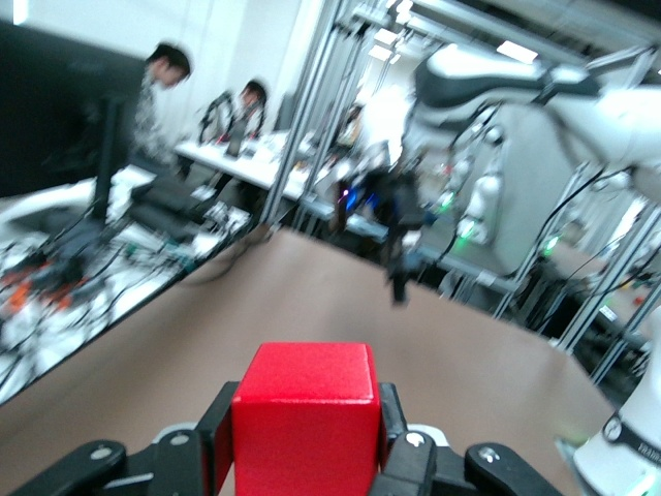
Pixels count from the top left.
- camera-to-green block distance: no green block visible
- red block (x, y): 306,424
